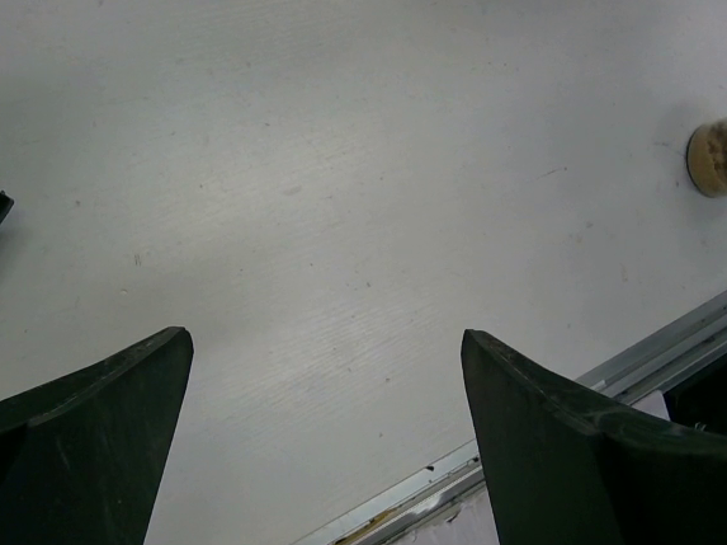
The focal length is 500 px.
**I want to know how far the tan-filled jar at pixel <722, 155> is from the camera.**
Maybe 41 centimeters.

**Say which is nearer to the lens: pixel <501, 501> or pixel <645, 301>.**
Pixel <501, 501> sits closer.

**whats closer to the camera pixel <609, 435> or pixel <226, 463>**
Pixel <609, 435>, by the look of it.

**What's the z-distance of pixel <387, 127> from the camera?**
Depth: 34 centimeters.

**Estimate the distance that separates pixel <387, 127> and the tan-filled jar at pixel <722, 155>.**
roughly 28 centimeters

**How far into the scene is pixel <374, 478>, counting from the camera?**
Depth: 33 centimeters.

**Straight-line distance, pixel <709, 60> to pixel <645, 301>?**
Close to 22 centimeters.

